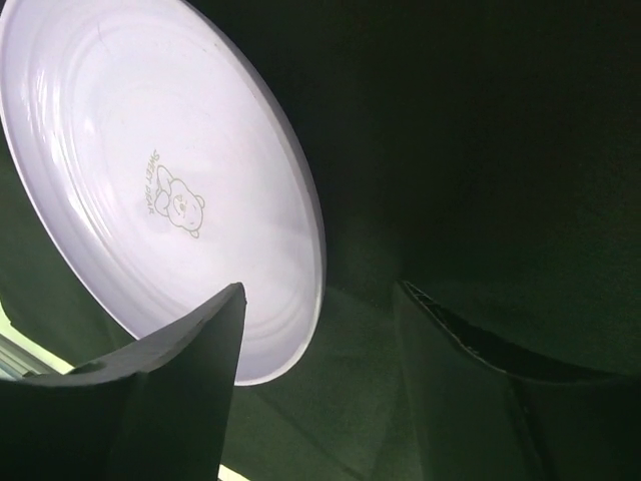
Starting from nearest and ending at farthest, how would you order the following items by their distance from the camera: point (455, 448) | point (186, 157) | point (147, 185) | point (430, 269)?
point (455, 448) → point (430, 269) → point (186, 157) → point (147, 185)

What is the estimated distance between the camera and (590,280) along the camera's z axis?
122 mm

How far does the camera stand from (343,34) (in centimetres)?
12.6

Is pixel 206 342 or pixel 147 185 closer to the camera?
pixel 206 342

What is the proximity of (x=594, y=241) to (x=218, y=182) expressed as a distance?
0.483ft

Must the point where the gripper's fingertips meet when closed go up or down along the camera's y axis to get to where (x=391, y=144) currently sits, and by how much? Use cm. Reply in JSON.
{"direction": "up", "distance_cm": 5.2}

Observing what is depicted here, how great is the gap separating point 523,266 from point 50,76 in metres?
0.230

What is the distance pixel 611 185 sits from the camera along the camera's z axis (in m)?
0.108

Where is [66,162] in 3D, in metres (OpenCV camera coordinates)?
(-0.149, -0.048, 0.226)

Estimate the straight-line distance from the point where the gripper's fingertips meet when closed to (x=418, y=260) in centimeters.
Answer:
4.0

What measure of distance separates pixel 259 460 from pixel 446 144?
0.274 meters

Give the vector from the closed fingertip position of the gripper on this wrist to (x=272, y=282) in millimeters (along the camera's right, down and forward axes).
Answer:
(-22, 0, 42)

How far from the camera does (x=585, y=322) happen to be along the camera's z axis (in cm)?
12.8

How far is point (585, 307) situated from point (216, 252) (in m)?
0.162

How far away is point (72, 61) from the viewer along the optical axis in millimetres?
185

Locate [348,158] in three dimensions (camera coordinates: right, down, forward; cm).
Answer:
(1.0, -3.2, 14.5)

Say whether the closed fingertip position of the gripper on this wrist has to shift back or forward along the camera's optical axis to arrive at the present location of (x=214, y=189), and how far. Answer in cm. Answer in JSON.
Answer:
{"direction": "forward", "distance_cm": 3.5}

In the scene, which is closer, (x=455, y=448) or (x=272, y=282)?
(x=455, y=448)

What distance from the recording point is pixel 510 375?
6.2 centimetres

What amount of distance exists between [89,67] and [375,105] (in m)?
0.144

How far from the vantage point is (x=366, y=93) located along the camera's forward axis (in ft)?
0.430

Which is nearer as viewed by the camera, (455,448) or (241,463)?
(455,448)

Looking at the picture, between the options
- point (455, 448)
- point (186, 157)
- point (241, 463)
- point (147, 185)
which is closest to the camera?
point (455, 448)

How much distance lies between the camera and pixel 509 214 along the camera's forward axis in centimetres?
12.5

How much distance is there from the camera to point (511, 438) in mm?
59

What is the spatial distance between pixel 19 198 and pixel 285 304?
0.840 feet

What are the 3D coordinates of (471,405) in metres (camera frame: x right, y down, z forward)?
(0.029, 0.030, 0.074)
